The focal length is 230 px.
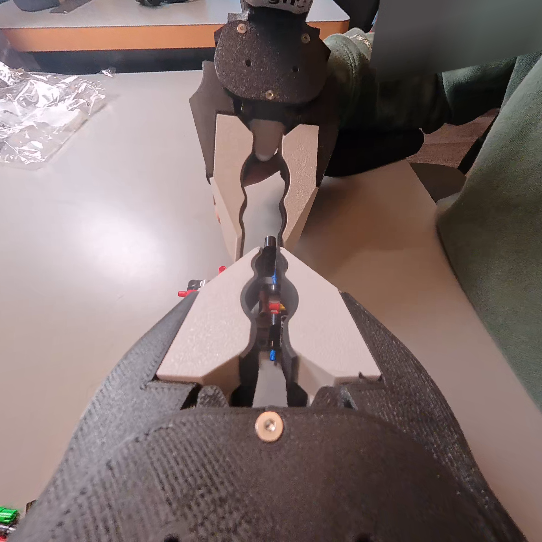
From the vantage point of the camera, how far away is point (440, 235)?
0.241 metres

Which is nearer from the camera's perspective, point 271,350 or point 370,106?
point 271,350

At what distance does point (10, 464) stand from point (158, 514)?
7.68 inches

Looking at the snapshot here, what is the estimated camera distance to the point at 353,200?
270 millimetres

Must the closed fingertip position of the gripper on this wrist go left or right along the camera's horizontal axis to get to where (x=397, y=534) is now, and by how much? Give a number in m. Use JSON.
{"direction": "right", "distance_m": 0.021}

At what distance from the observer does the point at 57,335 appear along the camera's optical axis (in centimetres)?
18.6

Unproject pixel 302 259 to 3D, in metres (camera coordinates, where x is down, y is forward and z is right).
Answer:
(-0.012, 0.226, 0.031)

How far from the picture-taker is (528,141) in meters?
0.167

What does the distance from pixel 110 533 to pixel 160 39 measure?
0.653m

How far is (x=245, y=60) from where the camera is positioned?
0.144 metres

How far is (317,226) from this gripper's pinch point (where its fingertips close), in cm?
11.4

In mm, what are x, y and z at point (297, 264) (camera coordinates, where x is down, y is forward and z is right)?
(-3, 114, 13)

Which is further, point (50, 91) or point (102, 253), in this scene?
point (50, 91)

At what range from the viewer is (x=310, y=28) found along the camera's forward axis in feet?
0.482

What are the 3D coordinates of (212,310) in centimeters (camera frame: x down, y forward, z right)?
(1.5, 8.6, -2.2)

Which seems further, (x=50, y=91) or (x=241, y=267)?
(x=50, y=91)

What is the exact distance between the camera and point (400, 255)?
9.00 inches

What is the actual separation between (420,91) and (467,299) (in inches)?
9.48

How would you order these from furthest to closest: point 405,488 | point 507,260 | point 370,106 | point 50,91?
1. point 50,91
2. point 370,106
3. point 507,260
4. point 405,488

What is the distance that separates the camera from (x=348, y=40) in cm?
22.3

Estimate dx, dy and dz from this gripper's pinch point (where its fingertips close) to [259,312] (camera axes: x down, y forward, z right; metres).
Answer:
(0.047, 0.023, -0.009)

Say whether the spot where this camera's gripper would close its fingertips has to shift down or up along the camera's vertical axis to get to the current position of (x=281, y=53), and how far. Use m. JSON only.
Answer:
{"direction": "up", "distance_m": 0.125}

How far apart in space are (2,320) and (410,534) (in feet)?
0.965

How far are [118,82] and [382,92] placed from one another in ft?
1.611

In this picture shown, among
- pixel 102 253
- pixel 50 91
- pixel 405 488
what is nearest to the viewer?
pixel 405 488

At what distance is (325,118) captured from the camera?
15.6cm

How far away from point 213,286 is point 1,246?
0.946ft
